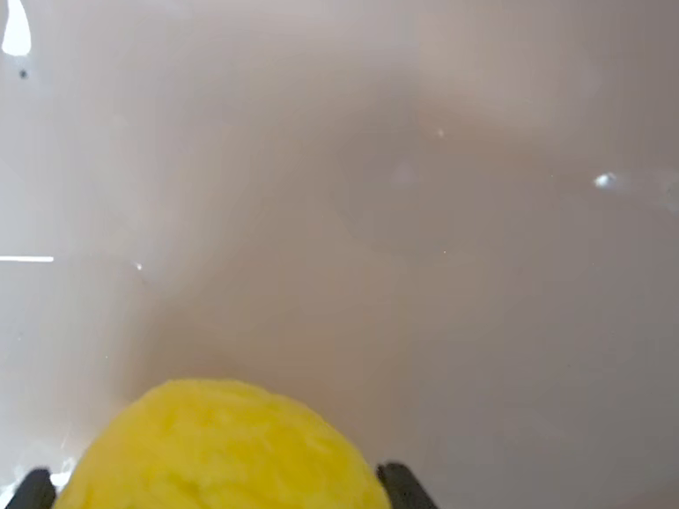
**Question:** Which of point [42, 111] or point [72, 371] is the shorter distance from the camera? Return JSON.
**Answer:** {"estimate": "point [42, 111]"}

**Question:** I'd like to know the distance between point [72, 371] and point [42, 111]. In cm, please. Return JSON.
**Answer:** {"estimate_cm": 4.6}

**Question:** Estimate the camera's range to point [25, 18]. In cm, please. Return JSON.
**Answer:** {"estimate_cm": 7.8}

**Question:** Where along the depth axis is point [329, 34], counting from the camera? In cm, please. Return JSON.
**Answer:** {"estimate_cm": 8.8}

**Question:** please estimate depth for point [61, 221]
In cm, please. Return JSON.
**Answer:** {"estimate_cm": 9.3}

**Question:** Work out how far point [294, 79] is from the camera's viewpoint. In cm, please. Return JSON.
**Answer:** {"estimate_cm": 9.0}

